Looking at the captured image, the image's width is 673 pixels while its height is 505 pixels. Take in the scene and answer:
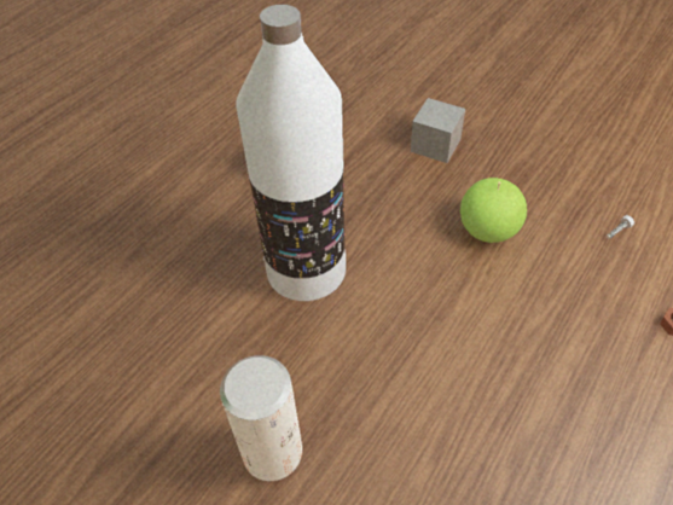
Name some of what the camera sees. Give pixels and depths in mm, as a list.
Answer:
- bottle [294, 160]: 537 mm
- block [436, 129]: 792 mm
- can [262, 416]: 474 mm

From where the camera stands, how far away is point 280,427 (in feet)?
1.639

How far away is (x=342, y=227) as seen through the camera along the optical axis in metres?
0.650

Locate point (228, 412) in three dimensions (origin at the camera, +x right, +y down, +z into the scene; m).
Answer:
(-0.079, 0.118, 0.481)

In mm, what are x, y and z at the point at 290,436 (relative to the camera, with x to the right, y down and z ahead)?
(-37, 149, 527)

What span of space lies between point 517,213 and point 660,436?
0.854ft

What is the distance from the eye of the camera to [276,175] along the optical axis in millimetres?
553

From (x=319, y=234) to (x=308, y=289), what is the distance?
0.275ft

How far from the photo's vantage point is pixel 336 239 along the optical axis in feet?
2.117

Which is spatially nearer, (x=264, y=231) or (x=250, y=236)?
(x=264, y=231)

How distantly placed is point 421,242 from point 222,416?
293 millimetres

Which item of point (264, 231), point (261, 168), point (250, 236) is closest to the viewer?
point (261, 168)

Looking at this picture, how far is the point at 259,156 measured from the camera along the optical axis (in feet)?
1.787

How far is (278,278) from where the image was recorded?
0.679 metres

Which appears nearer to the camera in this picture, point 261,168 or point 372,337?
point 261,168

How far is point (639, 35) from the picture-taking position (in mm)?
998

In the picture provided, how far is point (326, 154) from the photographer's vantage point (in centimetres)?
54.8

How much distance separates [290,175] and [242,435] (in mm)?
214
